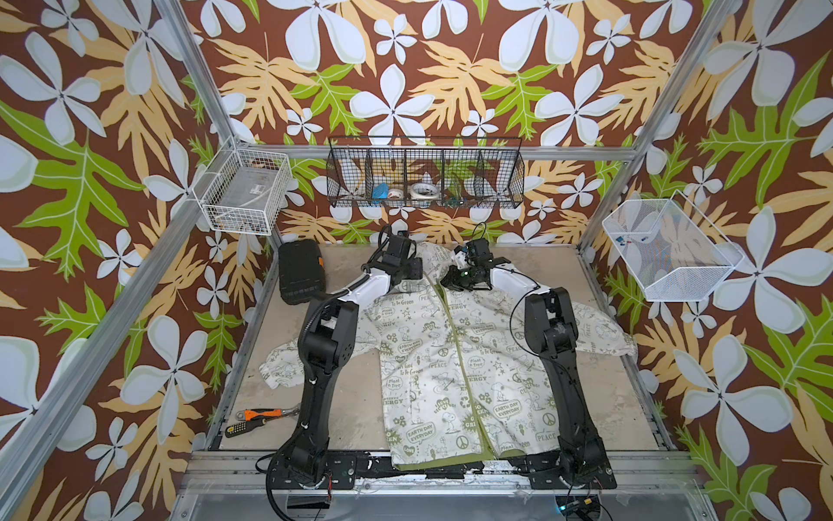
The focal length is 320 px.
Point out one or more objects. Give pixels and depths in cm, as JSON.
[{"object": "white tape roll", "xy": [419, 190], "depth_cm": 100.3}, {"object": "blue object in basket", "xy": [380, 191], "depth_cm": 95.2}, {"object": "black wire basket", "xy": [431, 172], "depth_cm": 100.3}, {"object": "white wire basket", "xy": [243, 189], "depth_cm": 87.3}, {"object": "white mesh basket", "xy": [657, 238], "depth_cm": 89.2}, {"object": "black plastic case", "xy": [300, 262], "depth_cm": 110.6}]
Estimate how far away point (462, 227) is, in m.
1.212
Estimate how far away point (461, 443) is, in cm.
79.6
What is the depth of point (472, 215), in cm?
116.7
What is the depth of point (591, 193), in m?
1.092
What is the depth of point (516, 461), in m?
0.777
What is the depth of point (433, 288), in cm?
105.6
